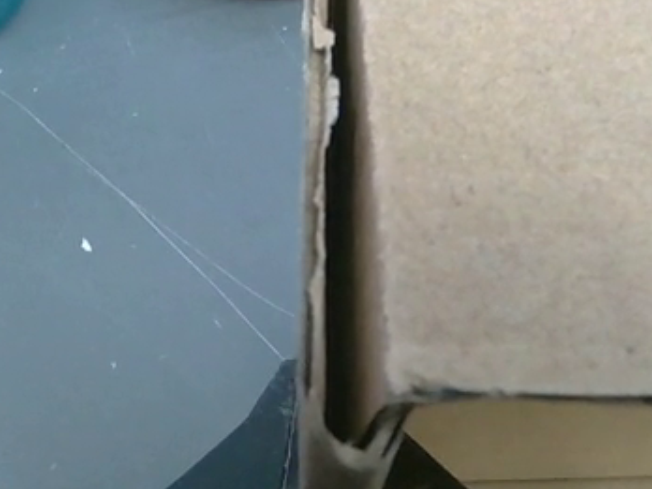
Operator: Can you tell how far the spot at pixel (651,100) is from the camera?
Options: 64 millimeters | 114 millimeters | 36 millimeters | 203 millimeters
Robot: 64 millimeters
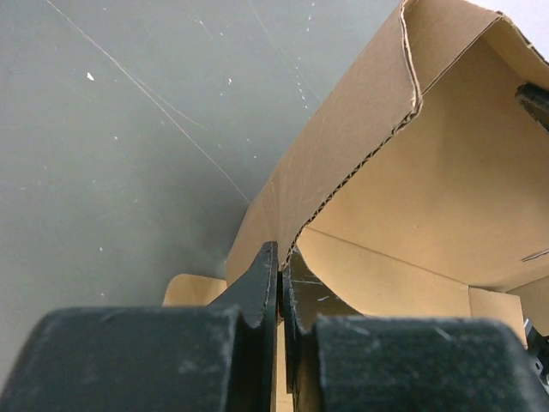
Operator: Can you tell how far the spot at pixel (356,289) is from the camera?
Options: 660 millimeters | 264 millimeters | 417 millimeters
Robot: 264 millimeters
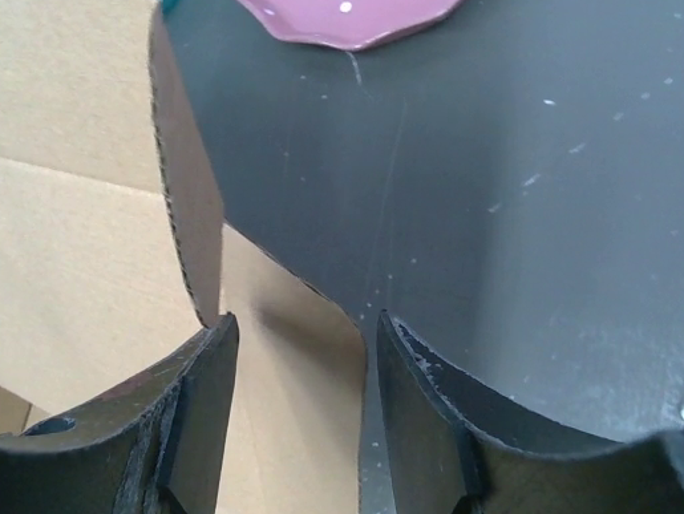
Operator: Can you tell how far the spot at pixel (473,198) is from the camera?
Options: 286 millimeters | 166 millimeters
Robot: 286 millimeters
